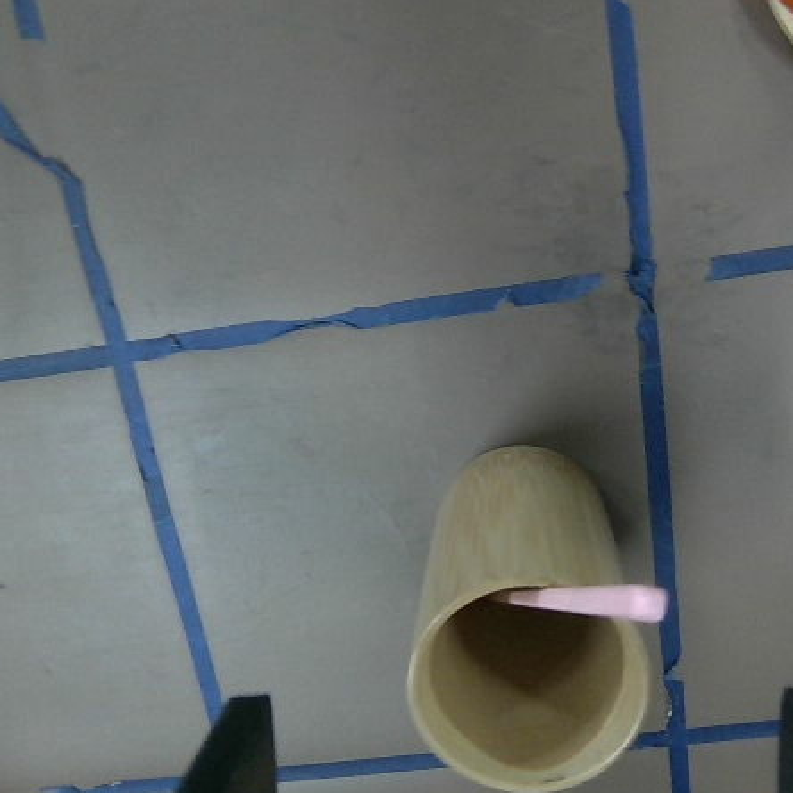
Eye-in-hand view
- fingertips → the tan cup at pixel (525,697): 7.0 in
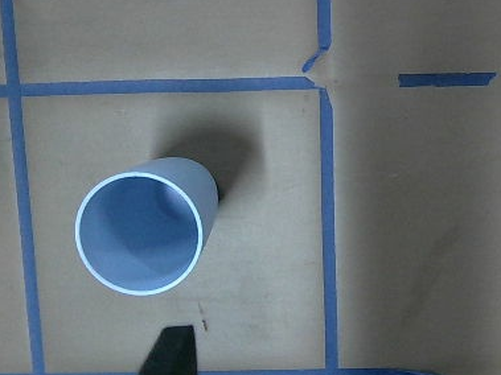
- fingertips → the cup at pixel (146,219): 13.5 in
